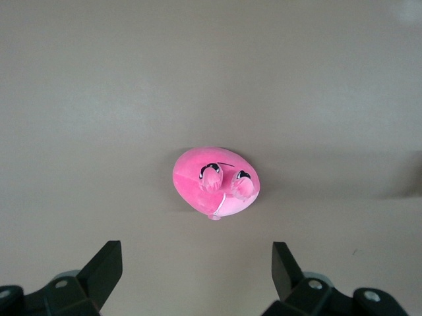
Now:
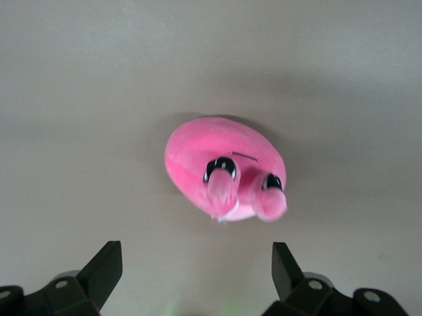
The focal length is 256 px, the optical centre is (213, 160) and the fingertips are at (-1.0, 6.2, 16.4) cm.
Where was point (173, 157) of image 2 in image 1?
[178, 172]
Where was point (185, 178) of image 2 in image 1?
[187, 185]
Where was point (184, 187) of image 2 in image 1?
[188, 193]
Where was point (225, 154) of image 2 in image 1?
[212, 162]
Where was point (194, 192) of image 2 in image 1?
[195, 194]
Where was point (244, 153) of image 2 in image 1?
[225, 162]
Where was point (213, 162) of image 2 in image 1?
[204, 167]
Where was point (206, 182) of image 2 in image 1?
[201, 178]
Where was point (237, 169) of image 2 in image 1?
[220, 169]
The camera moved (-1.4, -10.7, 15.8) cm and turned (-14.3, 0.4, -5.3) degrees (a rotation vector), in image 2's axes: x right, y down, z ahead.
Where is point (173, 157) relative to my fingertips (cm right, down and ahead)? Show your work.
In image 1: (178, 172)
Lens distortion: small
With the camera's turn undone = (178, 172) rotated by (14.3, -0.4, 5.3) degrees = (177, 104)
Parallax in y = 104 - 157 = -53 px
Pixels from centre = 104 - 160 = -56 px
Depth = (focal length * move down - pixels from centre * move ahead) / parallax = (256 * (-10.7) - (-56) * 15.8) / (-53) = (-2739.2 - (-884.8)) / (-53) = -1854.4 / (-53) = 35.0 cm
Right of the camera = (x - centre x) * depth / focal length = (173 - 213) * 35.0 / 256 = -5.5 cm
Down from the camera = (y - centre y) * depth / focal length = (157 - 160) * 35.0 / 256 = -0.4 cm
From the fingertips = (right, down, depth) - fingertips = (-5.5, -0.4, 35.0) - (-1.0, 6.2, 16.4) = (-4.5, -6.6, 18.6) cm
Between the fingers? no
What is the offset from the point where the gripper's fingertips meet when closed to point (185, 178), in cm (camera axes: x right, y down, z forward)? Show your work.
In image 1: (187, 185)
Lens distortion: small
With the camera's turn undone = (187, 185) rotated by (14.3, -0.4, 5.3) degrees = (186, 118)
Parallax in y = 118 - 178 = -60 px
Pixels from centre = 118 - 160 = -42 px
Depth = (focal length * move down - pixels from centre * move ahead) / parallax = (256 * (-10.7) - (-42) * 15.8) / (-60) = (-2739.2 - (-663.6)) / (-60) = -2075.6 / (-60) = 34.6 cm
Right of the camera = (x - centre x) * depth / focal length = (185 - 213) * 34.6 / 256 = -3.8 cm
Down from the camera = (y - centre y) * depth / focal length = (178 - 160) * 34.6 / 256 = 2.4 cm
From the fingertips = (right, down, depth) - fingertips = (-3.8, 2.4, 34.6) - (-1.0, 6.2, 16.4) = (-2.8, -3.8, 18.2) cm
Between the fingers? no
